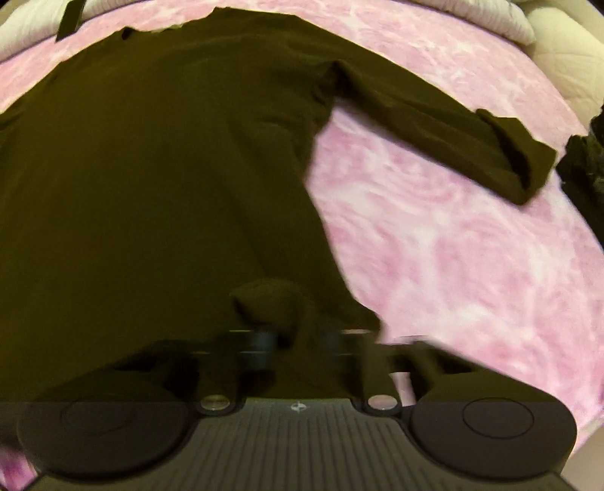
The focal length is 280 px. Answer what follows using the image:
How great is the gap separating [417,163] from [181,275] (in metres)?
0.210

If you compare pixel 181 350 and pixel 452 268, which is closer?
pixel 181 350

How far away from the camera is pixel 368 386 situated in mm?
60

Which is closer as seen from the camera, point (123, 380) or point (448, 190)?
point (123, 380)

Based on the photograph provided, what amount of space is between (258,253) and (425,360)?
0.113 metres

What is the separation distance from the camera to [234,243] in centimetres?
16.2

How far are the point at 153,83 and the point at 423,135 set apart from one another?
0.261 m

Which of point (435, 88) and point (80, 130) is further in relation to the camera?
point (435, 88)

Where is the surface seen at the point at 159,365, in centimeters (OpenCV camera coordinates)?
(-3.8, 3.0, 6.6)

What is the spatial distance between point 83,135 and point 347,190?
9.50 inches

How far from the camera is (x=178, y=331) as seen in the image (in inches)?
5.62

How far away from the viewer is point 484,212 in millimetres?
216

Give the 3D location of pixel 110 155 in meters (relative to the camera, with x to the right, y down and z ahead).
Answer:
(-0.147, -0.079, 0.174)

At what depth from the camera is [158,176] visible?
17.0cm

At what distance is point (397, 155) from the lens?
0.740 feet

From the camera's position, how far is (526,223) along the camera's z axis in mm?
221

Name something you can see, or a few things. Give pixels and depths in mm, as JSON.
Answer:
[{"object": "dark long-sleeved shirt", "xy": [158, 181], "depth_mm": 169}]

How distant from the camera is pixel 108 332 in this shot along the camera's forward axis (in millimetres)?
132
